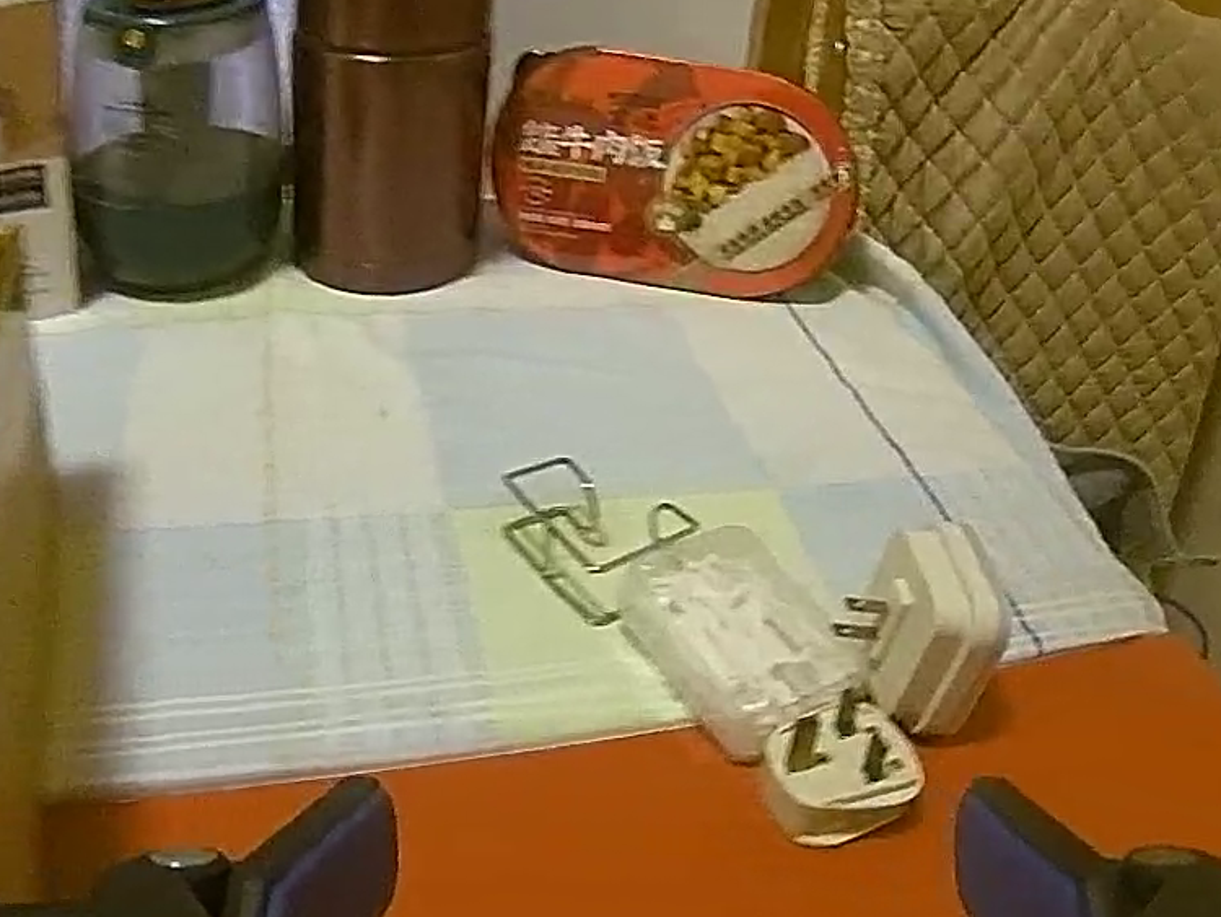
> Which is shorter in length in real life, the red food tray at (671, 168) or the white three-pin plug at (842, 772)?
the white three-pin plug
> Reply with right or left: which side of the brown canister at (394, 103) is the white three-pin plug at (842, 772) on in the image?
right
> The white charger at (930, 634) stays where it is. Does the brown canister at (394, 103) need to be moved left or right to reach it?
right
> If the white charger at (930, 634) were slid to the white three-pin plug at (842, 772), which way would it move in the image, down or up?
down
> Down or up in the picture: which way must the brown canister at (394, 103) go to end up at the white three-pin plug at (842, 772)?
down
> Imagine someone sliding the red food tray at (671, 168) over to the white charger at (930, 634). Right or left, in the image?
right
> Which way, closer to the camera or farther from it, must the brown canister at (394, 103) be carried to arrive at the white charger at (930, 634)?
closer
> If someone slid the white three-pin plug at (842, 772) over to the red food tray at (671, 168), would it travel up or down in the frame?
up
